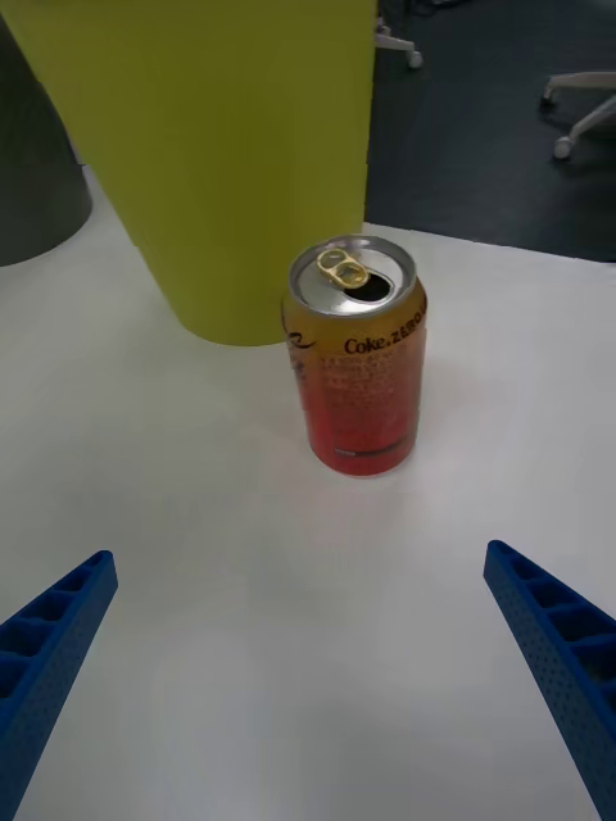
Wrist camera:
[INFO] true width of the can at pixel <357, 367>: 6.2 centimetres
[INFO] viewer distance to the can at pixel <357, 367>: 21.1 centimetres
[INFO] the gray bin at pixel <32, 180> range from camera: 45.7 centimetres
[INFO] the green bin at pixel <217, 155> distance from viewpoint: 25.4 centimetres
